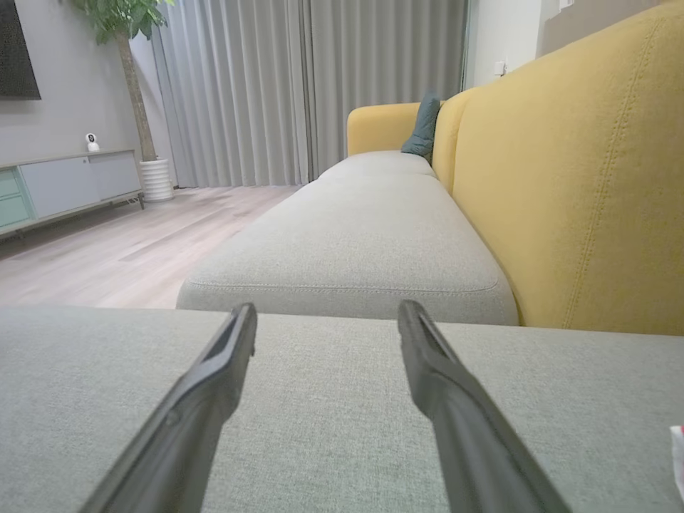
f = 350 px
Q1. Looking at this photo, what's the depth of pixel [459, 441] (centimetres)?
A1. approx. 6.7 cm

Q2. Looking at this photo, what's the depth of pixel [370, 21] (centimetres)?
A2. approx. 327.6 cm

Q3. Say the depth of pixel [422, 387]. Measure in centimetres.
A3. approx. 8.3 cm

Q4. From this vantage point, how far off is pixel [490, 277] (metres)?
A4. approx. 0.543 m

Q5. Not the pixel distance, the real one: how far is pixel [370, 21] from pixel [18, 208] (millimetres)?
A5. approx. 3104 mm

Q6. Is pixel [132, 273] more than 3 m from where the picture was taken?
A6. no

